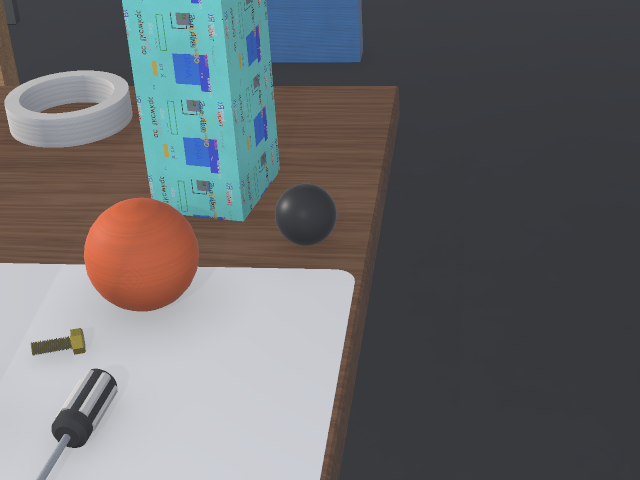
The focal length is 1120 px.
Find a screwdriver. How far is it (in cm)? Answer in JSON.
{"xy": [81, 413], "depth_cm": 56.0}
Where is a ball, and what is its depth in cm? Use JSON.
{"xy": [305, 214], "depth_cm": 70.1}
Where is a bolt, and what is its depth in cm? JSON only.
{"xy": [61, 343], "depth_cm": 63.2}
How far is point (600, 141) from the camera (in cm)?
225.8
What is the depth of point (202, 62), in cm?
70.5
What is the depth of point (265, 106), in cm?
77.5
